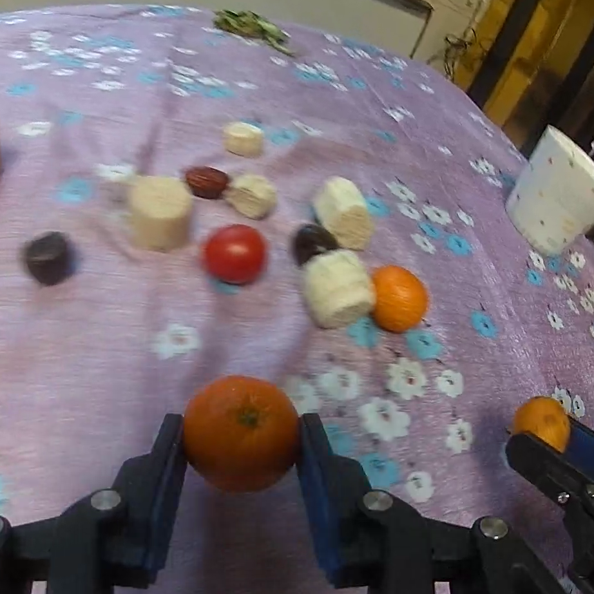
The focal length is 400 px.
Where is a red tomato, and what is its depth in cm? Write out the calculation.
Position in the image: (234, 254)
Endpoints: (201, 255), (267, 255)
Apparent span = 267 - 201 = 66 px
Real span: about 3.1 cm
Distance = focal length * real span / apparent span = 400 * 3.1 / 66 = 18.8 cm
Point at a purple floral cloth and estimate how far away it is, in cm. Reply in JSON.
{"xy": [40, 394], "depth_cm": 14.8}
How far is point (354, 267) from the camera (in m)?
0.183
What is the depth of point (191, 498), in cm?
13.8
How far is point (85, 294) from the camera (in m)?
0.178
